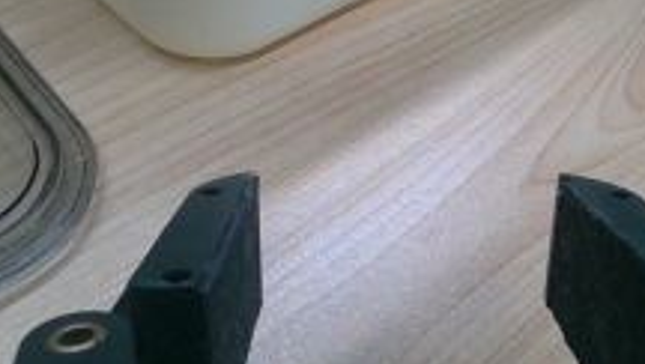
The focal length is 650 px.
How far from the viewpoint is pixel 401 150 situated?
162 mm

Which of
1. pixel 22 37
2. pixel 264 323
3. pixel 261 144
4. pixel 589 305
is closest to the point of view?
pixel 589 305

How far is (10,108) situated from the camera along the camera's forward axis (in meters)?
0.161

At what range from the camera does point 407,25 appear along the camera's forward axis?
196 millimetres

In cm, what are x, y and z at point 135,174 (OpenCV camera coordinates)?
(-4.3, -0.2, 15.3)

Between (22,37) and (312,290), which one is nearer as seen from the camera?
(312,290)

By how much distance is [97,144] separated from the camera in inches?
6.22

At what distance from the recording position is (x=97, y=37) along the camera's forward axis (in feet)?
0.600

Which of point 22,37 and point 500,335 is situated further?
point 22,37

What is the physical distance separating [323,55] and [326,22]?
1.6 cm

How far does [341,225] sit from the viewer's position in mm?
146

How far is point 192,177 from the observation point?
0.501 feet

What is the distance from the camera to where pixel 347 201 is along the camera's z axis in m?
0.151

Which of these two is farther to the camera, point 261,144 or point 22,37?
point 22,37

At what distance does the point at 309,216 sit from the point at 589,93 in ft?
0.299

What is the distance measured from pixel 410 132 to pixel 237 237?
0.090 meters

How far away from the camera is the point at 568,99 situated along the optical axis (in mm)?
179

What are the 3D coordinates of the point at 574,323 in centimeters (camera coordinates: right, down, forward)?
(3.6, 2.0, 9.2)

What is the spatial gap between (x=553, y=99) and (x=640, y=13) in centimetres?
5.9

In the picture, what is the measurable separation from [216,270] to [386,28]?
0.446ft

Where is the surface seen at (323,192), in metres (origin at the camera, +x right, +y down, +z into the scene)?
(0.001, 0.002, 0.153)

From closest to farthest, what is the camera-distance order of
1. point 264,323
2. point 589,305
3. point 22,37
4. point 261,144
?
point 589,305
point 264,323
point 261,144
point 22,37

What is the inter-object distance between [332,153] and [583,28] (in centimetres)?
9.8
